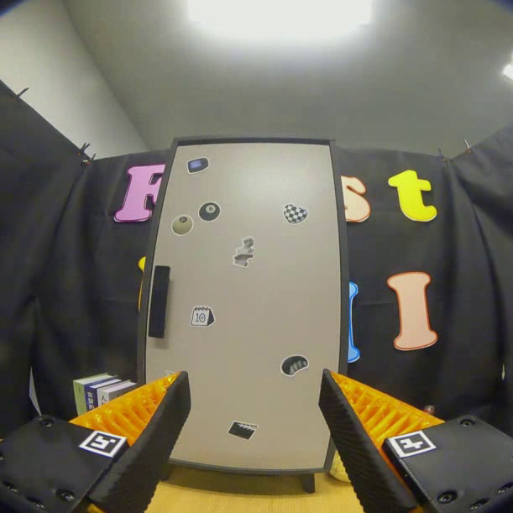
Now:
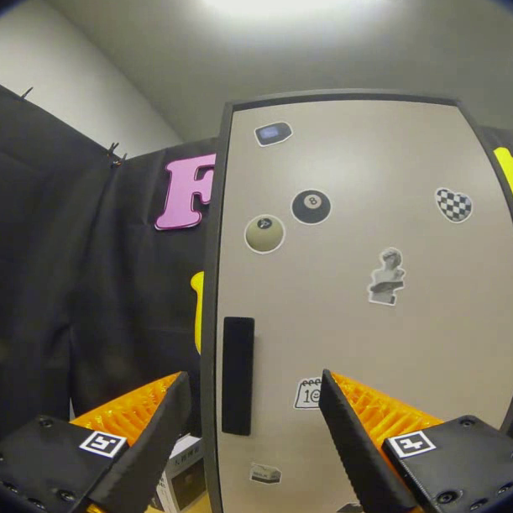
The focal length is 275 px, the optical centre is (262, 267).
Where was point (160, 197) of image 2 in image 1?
[120, 196]
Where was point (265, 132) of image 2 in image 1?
[193, 163]
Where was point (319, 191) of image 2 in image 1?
[215, 203]
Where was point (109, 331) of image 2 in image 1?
[70, 300]
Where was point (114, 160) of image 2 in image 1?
[84, 159]
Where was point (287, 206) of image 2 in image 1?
[196, 211]
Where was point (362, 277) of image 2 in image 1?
[230, 250]
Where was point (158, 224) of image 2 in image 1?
[116, 217]
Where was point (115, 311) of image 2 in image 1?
[76, 284]
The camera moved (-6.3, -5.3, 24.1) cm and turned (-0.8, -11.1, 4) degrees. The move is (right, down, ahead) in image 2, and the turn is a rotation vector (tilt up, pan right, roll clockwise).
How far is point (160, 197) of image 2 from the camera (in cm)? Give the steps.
Match in image 1: (120, 196)
Lens distortion: too large to triangulate
Depth ≈ 91.7 cm
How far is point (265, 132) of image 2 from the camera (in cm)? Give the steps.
Match in image 1: (193, 163)
Lens distortion: too large to triangulate
Depth ≈ 33.4 cm
